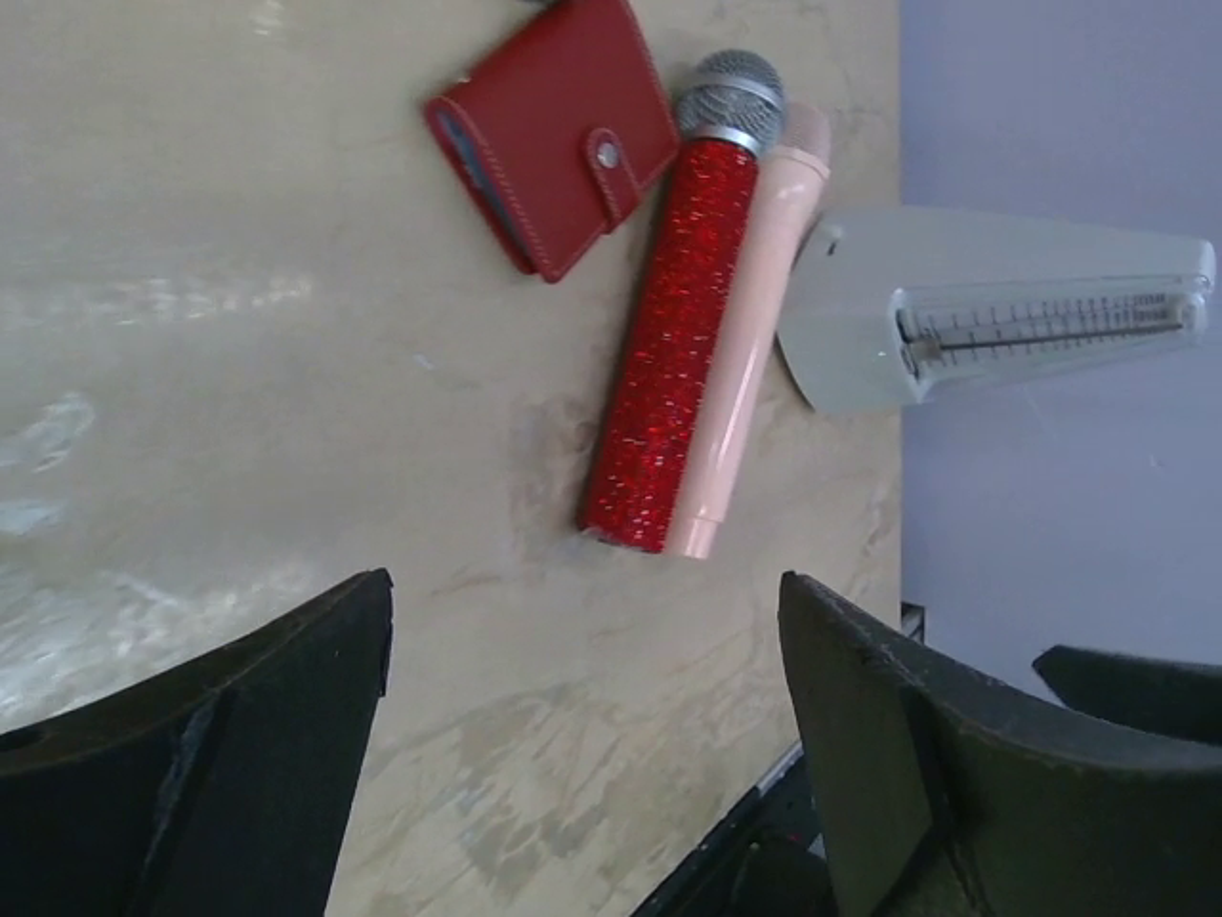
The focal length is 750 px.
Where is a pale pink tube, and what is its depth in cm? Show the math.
Position in the image: (791, 182)
Opposite edges: (679, 552), (813, 110)
Size in pixels = sqrt((813 - 679)^2 + (552 - 110)^2) = 462 px
Real size: about 22.8 cm
Depth = focal length * real size / size in pixels = 750 * 22.8 / 462 = 37.0 cm
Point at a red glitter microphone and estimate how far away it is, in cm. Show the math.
Position in the image: (732, 106)
Opposite edges: (609, 542), (747, 51)
Size in pixels = sqrt((747 - 609)^2 + (542 - 51)^2) = 510 px
Real size: about 22.4 cm
Depth = focal length * real size / size in pixels = 750 * 22.4 / 510 = 32.9 cm
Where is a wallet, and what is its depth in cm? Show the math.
Position in the image: (558, 134)
Opposite edges: (502, 45), (632, 210)
Size in pixels = sqrt((632 - 502)^2 + (210 - 45)^2) = 210 px
Real size: about 7.8 cm
Depth = focal length * real size / size in pixels = 750 * 7.8 / 210 = 27.9 cm
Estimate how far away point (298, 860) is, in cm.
10.4
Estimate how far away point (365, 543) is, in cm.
26.3
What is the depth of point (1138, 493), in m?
0.525
